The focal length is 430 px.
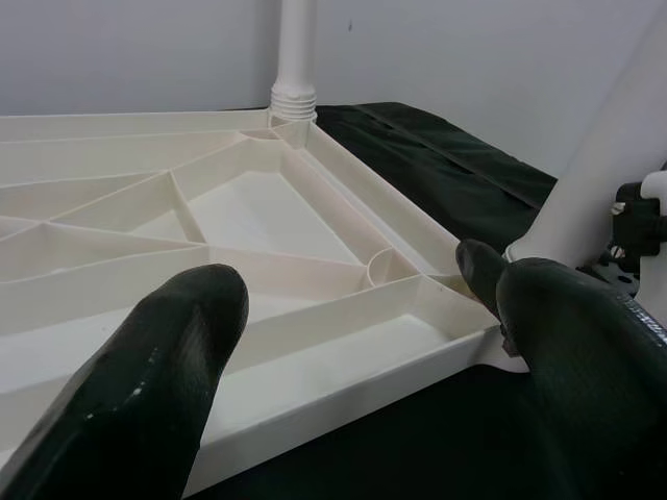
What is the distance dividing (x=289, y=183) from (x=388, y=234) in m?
0.111

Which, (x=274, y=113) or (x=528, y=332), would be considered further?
(x=274, y=113)

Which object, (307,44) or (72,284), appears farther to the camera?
(307,44)

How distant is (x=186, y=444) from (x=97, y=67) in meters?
0.481

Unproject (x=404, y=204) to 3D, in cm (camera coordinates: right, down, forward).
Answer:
(4.9, -3.5, 33.8)

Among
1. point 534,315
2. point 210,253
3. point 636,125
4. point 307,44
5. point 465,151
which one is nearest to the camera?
point 534,315

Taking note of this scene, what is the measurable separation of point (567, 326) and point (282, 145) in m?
0.357

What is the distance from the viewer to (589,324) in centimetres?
7.1

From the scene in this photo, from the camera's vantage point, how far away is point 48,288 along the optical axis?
0.217 m

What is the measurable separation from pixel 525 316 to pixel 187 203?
0.888 ft

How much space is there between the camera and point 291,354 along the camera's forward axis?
0.232 metres

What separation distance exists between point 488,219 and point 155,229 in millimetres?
281

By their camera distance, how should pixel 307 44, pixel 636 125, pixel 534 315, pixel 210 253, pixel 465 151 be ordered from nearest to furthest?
pixel 534 315 → pixel 636 125 → pixel 210 253 → pixel 307 44 → pixel 465 151

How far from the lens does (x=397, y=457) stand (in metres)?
0.200

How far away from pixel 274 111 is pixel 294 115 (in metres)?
0.021

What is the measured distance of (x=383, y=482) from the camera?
0.190 meters

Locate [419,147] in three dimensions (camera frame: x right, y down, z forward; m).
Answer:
(0.093, -0.123, 0.518)

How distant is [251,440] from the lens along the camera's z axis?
0.171 m

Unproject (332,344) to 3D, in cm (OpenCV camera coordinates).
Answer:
(-0.6, 5.5, 24.3)

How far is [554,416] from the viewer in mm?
77

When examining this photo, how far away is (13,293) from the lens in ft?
0.683

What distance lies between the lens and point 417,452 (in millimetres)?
204

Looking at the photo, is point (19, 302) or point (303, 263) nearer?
point (19, 302)
